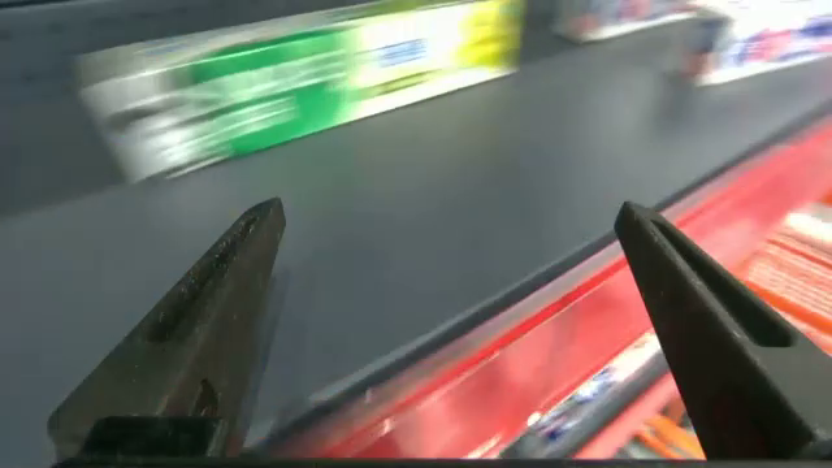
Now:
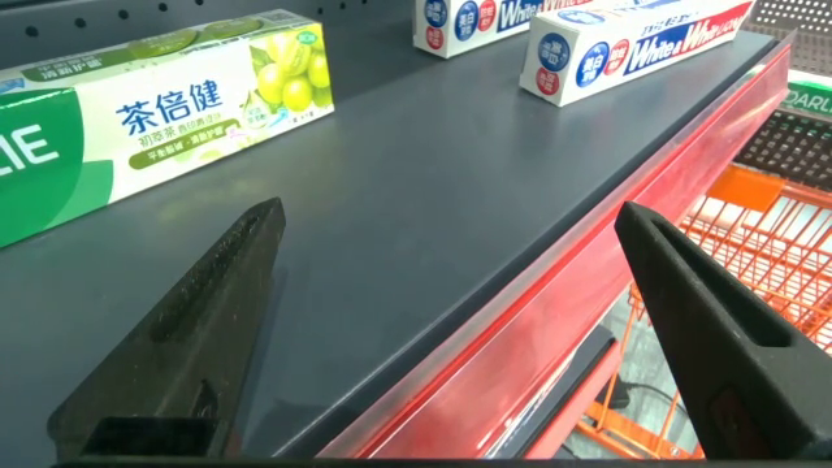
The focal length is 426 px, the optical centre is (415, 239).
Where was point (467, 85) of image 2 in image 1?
[619, 63]
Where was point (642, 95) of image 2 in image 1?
[793, 81]
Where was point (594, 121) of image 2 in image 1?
[744, 98]
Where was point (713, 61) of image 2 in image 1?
out of view
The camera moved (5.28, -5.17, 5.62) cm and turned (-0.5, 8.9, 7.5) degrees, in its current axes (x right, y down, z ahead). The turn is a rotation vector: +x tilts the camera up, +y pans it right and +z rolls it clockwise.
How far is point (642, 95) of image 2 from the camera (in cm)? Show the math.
In image 1: (793, 81)
Lens distortion: small
With the camera's turn undone = (793, 81) rotated by (0.5, -8.9, -7.5) degrees = (669, 55)
Parallax in y = 55 - 95 = -40 px
Pixels from centre = 55 - 239 = -184 px
Depth = (focal length * move down - pixels from centre * move ahead) / parallax = (426 * (-5.17) - (-184) * 5.62) / (-40) = (-2202.42 - (-1034.08)) / (-40) = -1168.34 / (-40) = 29.2 cm
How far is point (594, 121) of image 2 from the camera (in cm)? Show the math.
In image 1: (744, 98)
Lens distortion: small
With the camera's turn undone = (744, 98) rotated by (0.5, -8.9, -7.5) degrees = (631, 73)
Parallax in y = 73 - 121 = -48 px
Pixels from centre = 73 - 239 = -166 px
Depth = (focal length * move down - pixels from centre * move ahead) / parallax = (426 * (-5.17) - (-166) * 5.62) / (-48) = (-2202.42 - (-932.92)) / (-48) = -1269.5 / (-48) = 26.4 cm
